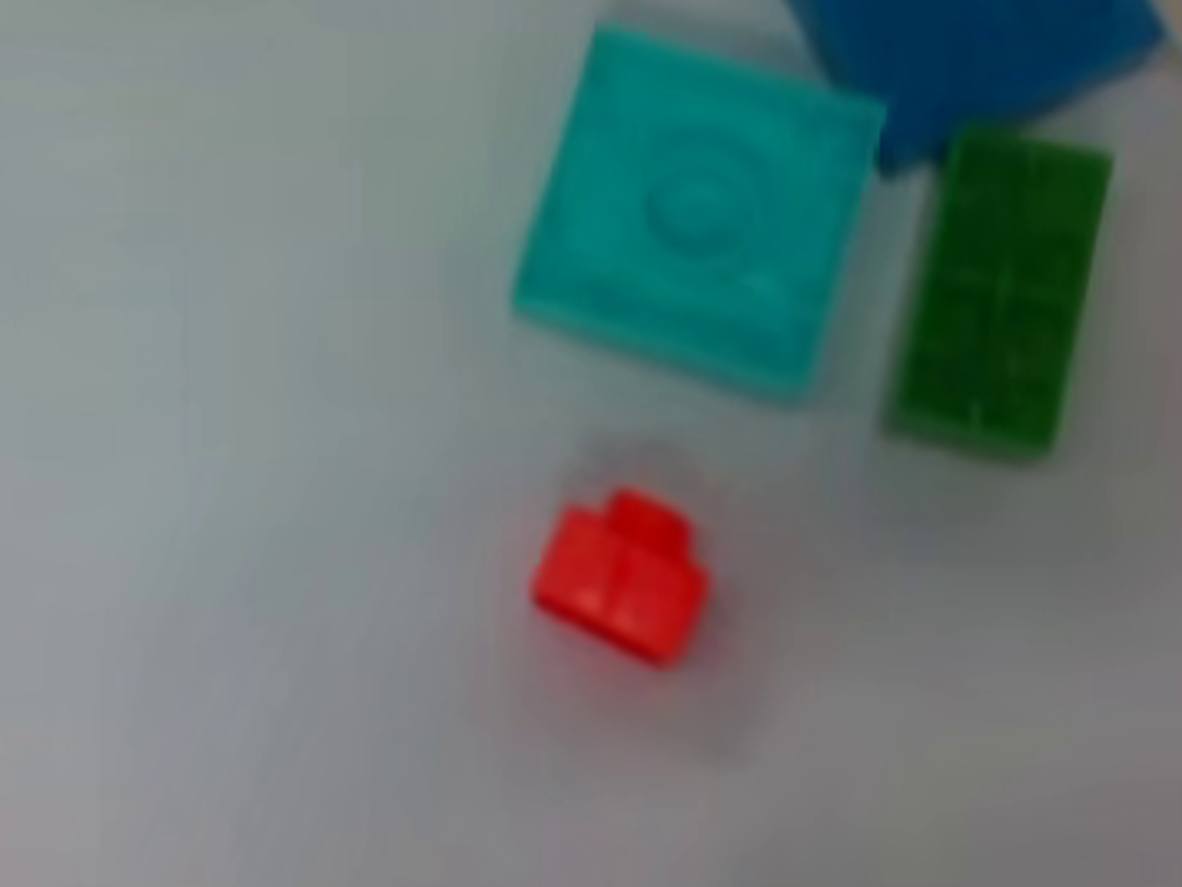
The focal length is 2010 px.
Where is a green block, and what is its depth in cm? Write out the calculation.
Position in the image: (1011, 250)
Endpoints: (968, 447), (1037, 139)
Size in pixels = sqrt((1037 - 968)^2 + (447 - 139)^2) = 316 px
Actual size: about 3.3 cm
Distance from the camera = focal length * actual size / size in pixels = 2010 * 3.3 / 316 = 21.0 cm
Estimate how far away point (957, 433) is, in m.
0.205
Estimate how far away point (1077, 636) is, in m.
0.208
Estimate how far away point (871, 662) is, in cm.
20.9
